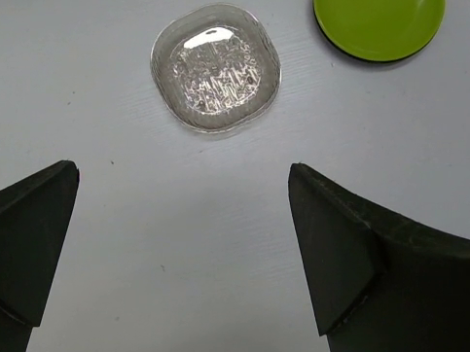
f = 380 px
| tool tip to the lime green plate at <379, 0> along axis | 33 cm. |
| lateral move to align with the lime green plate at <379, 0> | Right by 23 cm. |
